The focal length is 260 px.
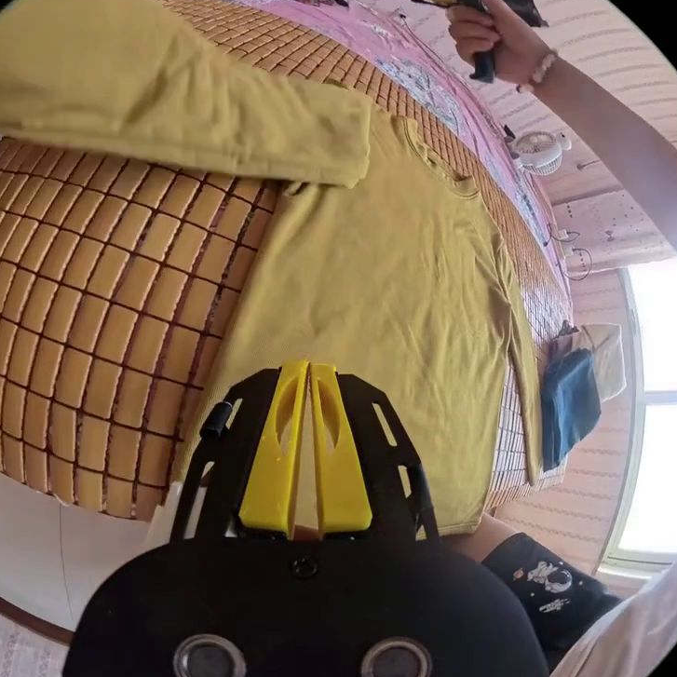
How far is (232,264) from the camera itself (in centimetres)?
20.6

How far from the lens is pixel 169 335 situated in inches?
6.78

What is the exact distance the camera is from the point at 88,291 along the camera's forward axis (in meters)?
0.139

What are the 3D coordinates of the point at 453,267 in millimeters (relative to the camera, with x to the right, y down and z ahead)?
(177, -110, 380)

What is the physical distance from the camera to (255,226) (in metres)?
0.220

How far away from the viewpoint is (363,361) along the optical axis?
0.854 feet

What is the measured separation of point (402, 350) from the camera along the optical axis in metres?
0.292

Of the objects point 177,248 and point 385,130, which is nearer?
point 177,248

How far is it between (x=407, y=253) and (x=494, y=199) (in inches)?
20.42

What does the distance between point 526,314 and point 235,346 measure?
0.656 m

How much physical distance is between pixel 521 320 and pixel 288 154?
0.572 metres

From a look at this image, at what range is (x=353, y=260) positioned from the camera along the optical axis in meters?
0.270

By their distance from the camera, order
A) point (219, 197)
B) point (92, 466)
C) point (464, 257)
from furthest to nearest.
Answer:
point (464, 257), point (219, 197), point (92, 466)

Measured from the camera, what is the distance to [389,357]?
11.03 inches

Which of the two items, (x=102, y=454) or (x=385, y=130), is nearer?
(x=102, y=454)

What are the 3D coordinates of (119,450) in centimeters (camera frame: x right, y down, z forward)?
(-16.0, 8.0, 13.9)

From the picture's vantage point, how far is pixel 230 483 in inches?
2.41

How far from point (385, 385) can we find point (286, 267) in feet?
0.509

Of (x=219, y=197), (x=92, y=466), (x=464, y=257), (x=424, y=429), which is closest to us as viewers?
(x=92, y=466)

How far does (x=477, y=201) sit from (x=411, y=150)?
0.646ft

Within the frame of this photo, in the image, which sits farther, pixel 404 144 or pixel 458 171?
pixel 458 171

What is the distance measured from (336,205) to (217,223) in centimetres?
12.7

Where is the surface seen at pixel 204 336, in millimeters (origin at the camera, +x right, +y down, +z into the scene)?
(-104, -3, 187)
